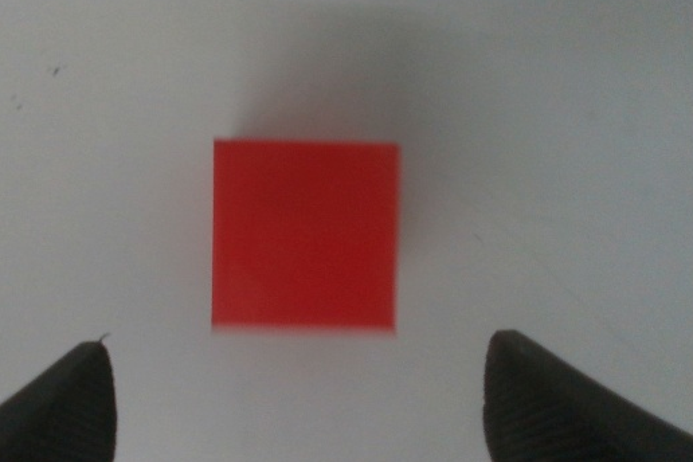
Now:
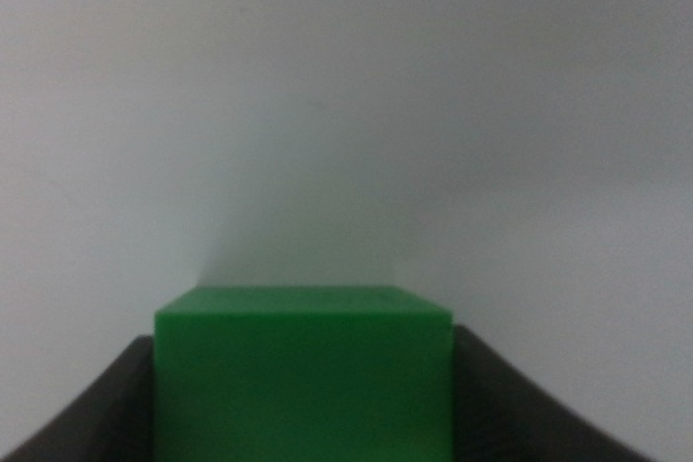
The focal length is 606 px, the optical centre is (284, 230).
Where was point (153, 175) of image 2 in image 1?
out of view
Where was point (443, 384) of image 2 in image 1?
on the gripper
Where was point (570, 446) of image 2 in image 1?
on the gripper
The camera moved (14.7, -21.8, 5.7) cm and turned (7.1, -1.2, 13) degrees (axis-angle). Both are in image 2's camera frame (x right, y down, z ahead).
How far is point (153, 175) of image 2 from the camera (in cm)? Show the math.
Match in image 1: out of view, so can't triangulate
Depth by eye ≈ 16.1 cm
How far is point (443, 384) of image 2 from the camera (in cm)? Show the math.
Match in image 1: it moves with the camera, so can't triangulate
Depth by eye ≈ 10.8 cm
